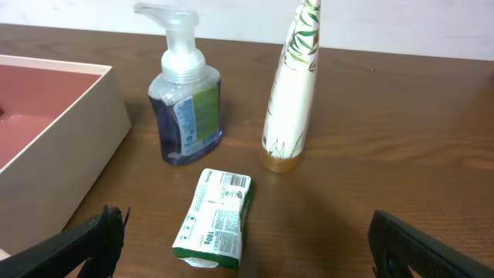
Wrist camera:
Input: Estimate the distance from the fingertips to the soap packet at (206, 246). Tell me briefly.
Output: Estimated at 12.0 centimeters.
